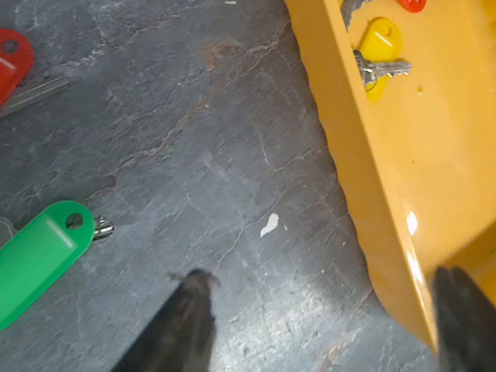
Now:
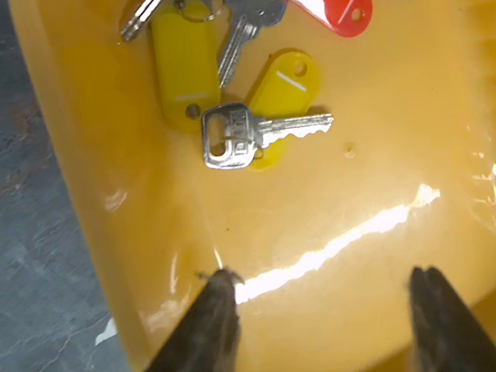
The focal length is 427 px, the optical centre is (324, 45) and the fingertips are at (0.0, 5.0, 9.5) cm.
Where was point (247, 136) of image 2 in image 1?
[365, 71]
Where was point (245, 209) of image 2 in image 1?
[363, 129]
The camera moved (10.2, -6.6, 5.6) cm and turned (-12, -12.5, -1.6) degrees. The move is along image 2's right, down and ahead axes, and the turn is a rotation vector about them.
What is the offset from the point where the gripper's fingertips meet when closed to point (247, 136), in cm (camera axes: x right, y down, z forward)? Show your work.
In image 1: (365, 71)
Lens distortion: small
Corrected for the turn = (365, 71) rotated by (12, 12.5, 1.6) degrees = (464, -18)
Parallax in x = 464 - 247 = 217 px
Pixels from centre = 464 - 324 = 140 px
Depth = (focal length * move right - pixels from centre * move ahead) / parallax = (427 * 10.2 - 140 * 5.6) / 217 = (4355.4 - 784) / 217 = 3571.4 / 217 = 16.5 cm
Right of the camera ~ -3.0 cm
Down from the camera ~ 3.3 cm
From the fingertips = (right, down, depth) - fingertips = (-3.0, 3.3, 16.5) - (0.0, 5.0, 9.5) = (-3.0, -1.7, 7.0) cm
Between the fingers? no
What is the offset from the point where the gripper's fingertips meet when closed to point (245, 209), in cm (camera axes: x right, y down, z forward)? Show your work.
In image 1: (363, 129)
Lens distortion: small
Corrected for the turn = (363, 129) rotated by (12, 12.5, 1.6) degrees = (458, 42)
Parallax in x = 458 - 245 = 213 px
Pixels from centre = 458 - 324 = 134 px
Depth = (focal length * move right - pixels from centre * move ahead) / parallax = (427 * 10.2 - 134 * 5.6) / 213 = (4355.4 - 750.4) / 213 = 3605 / 213 = 16.9 cm
Right of the camera ~ -3.1 cm
Down from the camera ~ 6.1 cm
From the fingertips = (right, down, depth) - fingertips = (-3.1, 6.1, 16.9) - (0.0, 5.0, 9.5) = (-3.1, 1.1, 7.4) cm
Between the fingers? no
